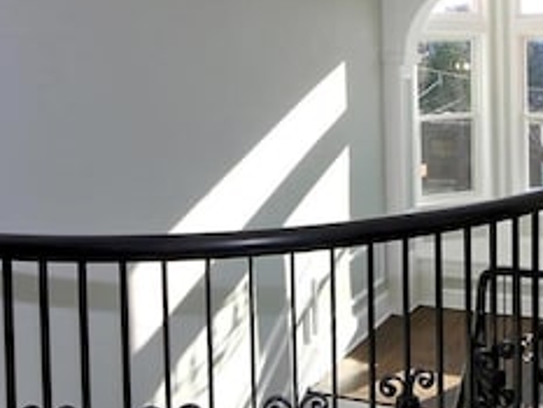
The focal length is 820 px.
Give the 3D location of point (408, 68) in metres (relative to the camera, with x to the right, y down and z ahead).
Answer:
(1.07, -1.05, 6.24)

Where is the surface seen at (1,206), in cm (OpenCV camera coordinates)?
(-93, 0, 305)

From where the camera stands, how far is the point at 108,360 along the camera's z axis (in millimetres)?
3544

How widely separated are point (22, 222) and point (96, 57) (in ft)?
2.46

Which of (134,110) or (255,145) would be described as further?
(255,145)

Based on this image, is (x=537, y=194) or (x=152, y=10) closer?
(x=537, y=194)

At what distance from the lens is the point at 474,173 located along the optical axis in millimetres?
7696

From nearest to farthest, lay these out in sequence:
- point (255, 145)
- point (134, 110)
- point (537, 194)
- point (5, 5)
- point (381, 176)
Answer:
point (537, 194)
point (5, 5)
point (134, 110)
point (255, 145)
point (381, 176)

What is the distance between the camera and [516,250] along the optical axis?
2006 millimetres

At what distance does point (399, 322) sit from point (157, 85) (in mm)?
3320

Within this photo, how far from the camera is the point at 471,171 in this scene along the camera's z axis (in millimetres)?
7702

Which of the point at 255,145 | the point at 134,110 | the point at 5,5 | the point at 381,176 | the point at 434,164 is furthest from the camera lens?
the point at 434,164

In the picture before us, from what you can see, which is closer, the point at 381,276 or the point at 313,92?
the point at 313,92

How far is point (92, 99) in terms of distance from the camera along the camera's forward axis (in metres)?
3.43

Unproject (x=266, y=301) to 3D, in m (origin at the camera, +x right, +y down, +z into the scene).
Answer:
(-0.01, 0.54, 4.61)

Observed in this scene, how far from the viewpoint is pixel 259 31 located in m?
4.53

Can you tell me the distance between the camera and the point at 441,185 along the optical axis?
7.61m

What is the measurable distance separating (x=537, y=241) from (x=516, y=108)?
5.84 m

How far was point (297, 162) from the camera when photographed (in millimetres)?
4965

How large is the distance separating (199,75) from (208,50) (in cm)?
15

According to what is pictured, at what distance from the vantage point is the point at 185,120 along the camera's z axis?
13.0 feet

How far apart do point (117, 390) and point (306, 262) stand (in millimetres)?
1652

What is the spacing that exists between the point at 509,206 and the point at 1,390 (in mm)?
2041
